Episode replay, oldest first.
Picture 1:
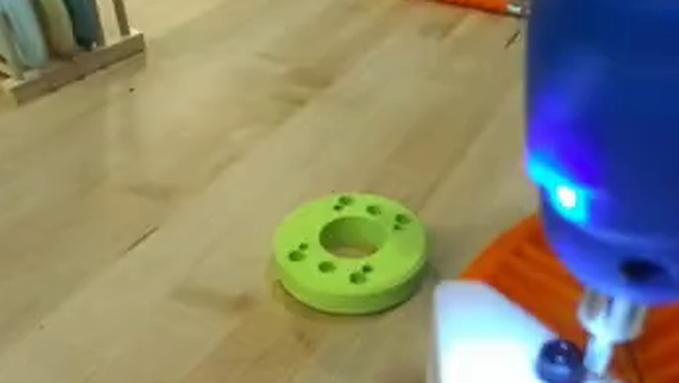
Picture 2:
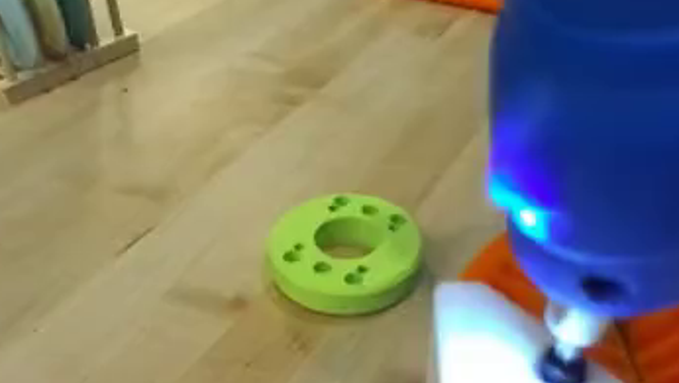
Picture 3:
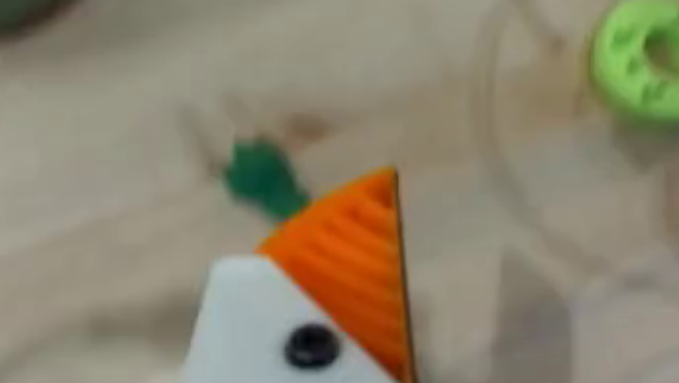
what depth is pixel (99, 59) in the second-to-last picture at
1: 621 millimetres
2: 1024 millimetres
1: 621 millimetres

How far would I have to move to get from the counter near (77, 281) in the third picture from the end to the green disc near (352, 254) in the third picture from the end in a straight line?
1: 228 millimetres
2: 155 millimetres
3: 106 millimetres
2: 155 millimetres

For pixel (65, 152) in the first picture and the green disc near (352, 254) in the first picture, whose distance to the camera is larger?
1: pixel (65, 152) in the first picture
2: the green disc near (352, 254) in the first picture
1: pixel (65, 152) in the first picture

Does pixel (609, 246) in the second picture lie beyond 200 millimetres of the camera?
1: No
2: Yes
1: No

